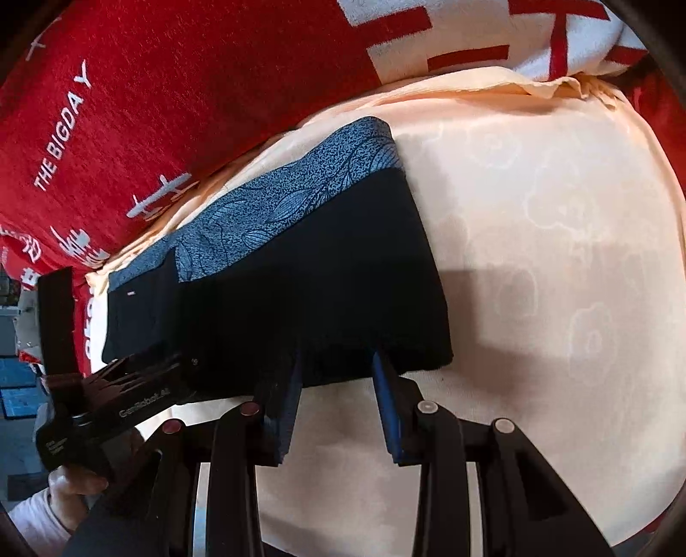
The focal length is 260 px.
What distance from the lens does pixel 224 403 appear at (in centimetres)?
21.7

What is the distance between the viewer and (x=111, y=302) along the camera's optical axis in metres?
0.377

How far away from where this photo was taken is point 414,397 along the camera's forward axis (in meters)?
0.087

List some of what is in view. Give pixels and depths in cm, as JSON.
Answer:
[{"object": "pants", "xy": [299, 291], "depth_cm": 17.2}]

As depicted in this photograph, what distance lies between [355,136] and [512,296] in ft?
0.481

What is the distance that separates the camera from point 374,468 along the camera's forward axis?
15.8 centimetres

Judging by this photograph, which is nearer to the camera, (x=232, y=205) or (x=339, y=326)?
(x=339, y=326)

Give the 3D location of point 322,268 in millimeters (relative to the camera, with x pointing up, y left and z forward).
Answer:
(15, 9, 166)

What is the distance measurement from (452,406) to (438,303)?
0.068 meters

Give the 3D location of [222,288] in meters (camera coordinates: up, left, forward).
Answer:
(0.003, 0.096, 0.206)

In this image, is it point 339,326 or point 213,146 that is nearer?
point 339,326

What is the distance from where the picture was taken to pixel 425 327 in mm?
137

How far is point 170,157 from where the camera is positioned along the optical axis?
0.210m

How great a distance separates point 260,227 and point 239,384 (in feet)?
0.415

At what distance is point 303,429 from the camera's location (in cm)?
18.6

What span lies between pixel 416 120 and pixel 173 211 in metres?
0.321

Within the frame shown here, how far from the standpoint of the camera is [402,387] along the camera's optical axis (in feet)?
0.301
